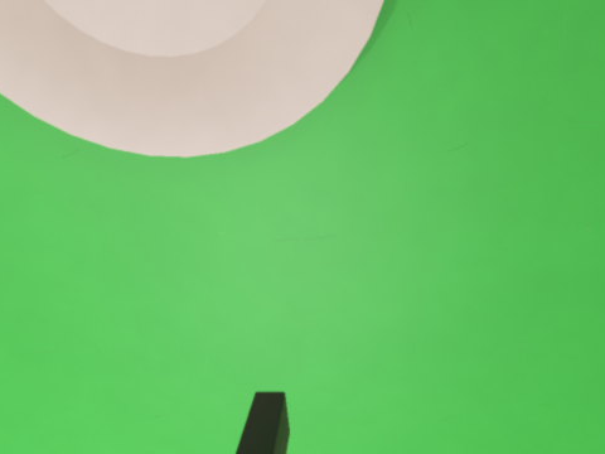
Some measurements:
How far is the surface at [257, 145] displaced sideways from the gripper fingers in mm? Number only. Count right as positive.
-85

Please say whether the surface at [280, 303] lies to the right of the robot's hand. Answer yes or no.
no

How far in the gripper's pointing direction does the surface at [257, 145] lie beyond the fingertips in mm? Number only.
210

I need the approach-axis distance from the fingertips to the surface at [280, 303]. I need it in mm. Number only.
213

